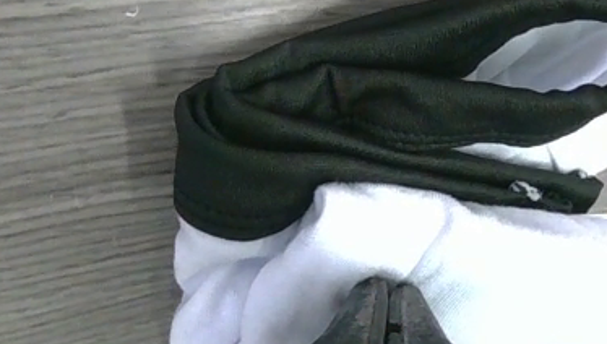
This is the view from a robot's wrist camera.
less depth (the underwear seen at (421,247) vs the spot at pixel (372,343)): spot at pixel (372,343)
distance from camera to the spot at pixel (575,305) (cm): 14.6
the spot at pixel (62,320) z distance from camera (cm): 14.3
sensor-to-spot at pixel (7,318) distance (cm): 14.0
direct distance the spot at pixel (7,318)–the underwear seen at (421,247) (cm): 8.0
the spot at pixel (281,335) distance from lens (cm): 13.1
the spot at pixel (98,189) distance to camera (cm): 13.9
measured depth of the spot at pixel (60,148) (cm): 13.5
